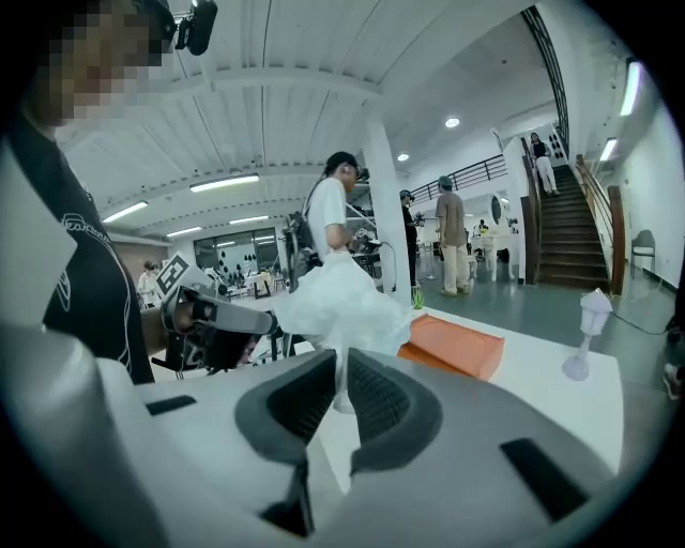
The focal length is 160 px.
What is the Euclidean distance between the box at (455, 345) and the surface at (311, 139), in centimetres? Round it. Just about 283 cm.
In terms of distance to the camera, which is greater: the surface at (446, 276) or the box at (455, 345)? The surface at (446, 276) is farther.
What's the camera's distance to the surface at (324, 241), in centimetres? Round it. 79 cm from the camera.
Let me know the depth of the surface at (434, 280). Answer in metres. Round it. Estimated at 2.92 m.
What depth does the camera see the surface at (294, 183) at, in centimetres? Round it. About 335 cm from the camera.
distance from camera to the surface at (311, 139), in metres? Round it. That's 2.01 m.
